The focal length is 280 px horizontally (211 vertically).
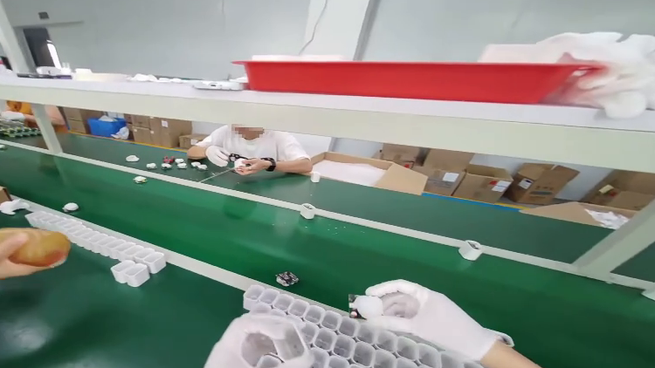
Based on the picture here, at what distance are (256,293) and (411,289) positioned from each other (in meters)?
0.27

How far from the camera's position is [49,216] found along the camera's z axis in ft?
1.87

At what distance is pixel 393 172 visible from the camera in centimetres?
150.6

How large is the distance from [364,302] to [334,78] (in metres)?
0.34

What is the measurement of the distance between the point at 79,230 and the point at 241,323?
23.80 inches

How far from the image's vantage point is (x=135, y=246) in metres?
0.52

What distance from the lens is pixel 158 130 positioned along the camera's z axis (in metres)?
4.36

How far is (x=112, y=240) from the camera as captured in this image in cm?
51.8

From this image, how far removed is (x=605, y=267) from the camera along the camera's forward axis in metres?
0.82

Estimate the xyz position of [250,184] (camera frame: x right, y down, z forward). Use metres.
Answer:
(-0.323, -0.003, 1.156)

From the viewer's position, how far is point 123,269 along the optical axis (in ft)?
1.44

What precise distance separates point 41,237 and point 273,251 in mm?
550

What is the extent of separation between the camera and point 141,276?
452 mm

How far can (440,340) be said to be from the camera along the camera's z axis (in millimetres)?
308

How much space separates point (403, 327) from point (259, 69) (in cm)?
42.6

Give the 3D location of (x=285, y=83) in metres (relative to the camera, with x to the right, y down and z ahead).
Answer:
(-0.053, -0.153, 0.354)

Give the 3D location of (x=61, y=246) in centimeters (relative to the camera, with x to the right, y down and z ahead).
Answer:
(-38.9, 11.6, 31.4)

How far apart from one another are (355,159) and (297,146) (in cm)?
48.5
